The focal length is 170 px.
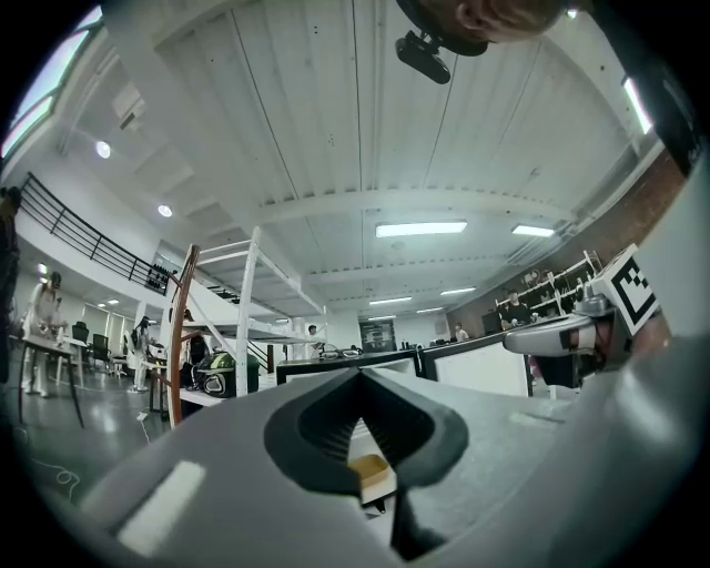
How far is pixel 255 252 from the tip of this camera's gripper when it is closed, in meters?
1.00

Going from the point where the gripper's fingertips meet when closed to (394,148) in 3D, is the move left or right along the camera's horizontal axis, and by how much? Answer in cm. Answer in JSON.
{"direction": "right", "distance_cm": 34.9}

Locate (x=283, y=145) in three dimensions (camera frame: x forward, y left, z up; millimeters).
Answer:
(1147, 633, 1228)

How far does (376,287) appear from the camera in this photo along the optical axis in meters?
4.26

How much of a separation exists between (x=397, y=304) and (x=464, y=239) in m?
2.41

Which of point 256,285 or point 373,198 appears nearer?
point 256,285

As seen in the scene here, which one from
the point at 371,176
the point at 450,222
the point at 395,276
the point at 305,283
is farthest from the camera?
the point at 395,276

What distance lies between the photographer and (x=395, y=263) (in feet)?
11.17

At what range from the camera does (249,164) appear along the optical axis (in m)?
1.24

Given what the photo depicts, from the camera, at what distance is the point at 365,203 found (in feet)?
5.62

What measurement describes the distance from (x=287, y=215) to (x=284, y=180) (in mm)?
387

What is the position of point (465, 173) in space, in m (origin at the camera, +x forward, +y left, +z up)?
(1.479, -1.238, 1.265)

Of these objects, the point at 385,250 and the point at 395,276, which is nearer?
the point at 385,250

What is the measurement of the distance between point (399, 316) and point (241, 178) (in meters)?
4.50

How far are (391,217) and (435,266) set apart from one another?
1878 mm

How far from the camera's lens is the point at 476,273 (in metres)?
3.92

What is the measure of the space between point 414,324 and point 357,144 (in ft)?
14.16

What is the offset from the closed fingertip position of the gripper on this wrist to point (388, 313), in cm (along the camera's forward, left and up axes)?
(437.4, -90.0, -71.4)

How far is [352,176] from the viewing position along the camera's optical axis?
61.10 inches

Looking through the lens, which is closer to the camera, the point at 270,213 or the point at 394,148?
the point at 394,148

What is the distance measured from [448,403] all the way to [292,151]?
1816 millimetres

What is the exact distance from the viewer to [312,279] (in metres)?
3.48

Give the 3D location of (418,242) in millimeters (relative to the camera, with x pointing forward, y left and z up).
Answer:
(2759, -1099, 751)

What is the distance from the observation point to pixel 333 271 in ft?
11.48

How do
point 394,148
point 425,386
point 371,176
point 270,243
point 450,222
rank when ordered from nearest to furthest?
point 425,386 < point 394,148 < point 371,176 < point 450,222 < point 270,243

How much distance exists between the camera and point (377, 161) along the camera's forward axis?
140.0 centimetres

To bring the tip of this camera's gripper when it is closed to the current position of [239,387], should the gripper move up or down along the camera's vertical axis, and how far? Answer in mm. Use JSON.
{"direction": "down", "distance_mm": 400}
